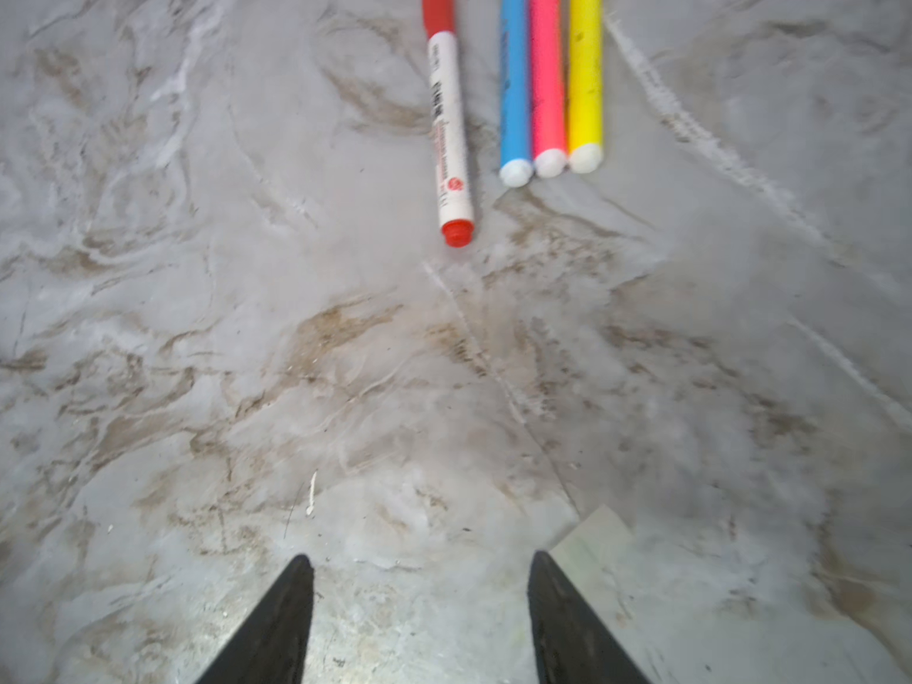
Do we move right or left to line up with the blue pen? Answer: Right, as far as I can tell.
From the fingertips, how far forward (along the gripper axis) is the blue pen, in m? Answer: Still 0.139 metres.
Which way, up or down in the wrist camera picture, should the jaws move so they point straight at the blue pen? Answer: Nudge it up.
